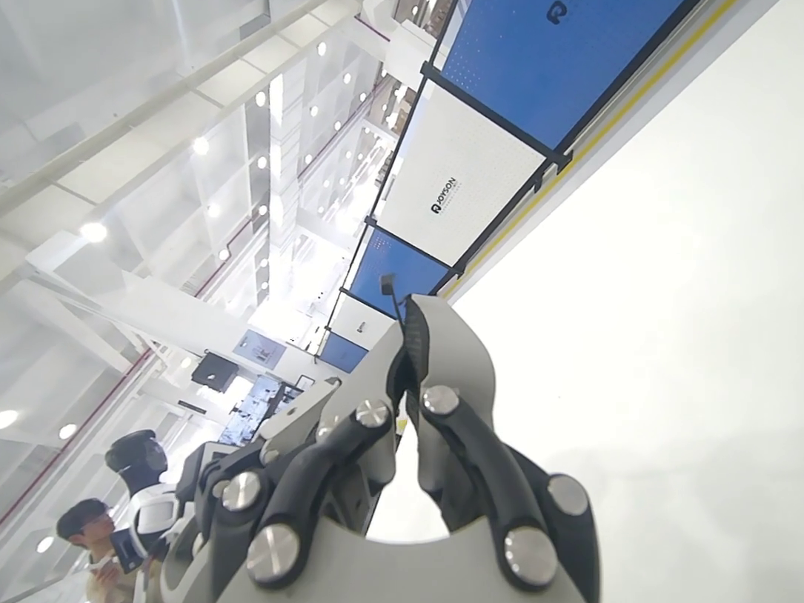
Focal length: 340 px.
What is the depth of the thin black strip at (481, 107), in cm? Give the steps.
Real span ≈ 104.1 cm
Endpoints: (422, 66), (555, 160)
Apparent span = √((555 − 422)² + (160 − 66)²) = 163 px
Depth = focal length × real span ÷ apparent span = 340 × 104.1 ÷ 163 = 217.1 cm
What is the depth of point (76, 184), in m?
4.13
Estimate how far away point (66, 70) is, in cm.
401.1
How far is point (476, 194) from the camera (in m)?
2.67
